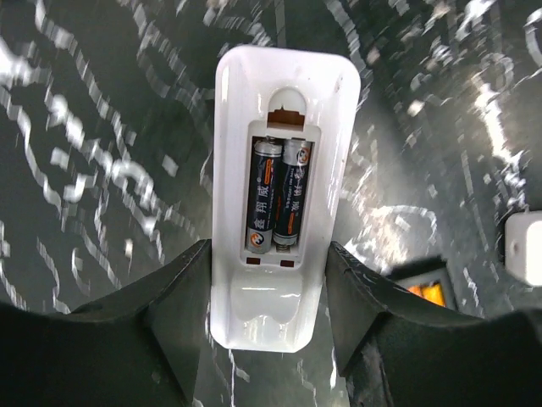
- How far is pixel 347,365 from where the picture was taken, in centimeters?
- 10.4 cm
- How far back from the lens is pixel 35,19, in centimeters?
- 18.5 cm
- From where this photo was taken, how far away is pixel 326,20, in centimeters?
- 17.4 cm
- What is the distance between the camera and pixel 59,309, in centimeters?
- 21.9 cm
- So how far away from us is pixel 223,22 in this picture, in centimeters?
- 17.8 cm
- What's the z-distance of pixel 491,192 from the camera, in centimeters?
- 18.5 cm
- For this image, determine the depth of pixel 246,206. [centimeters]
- 12.5 cm
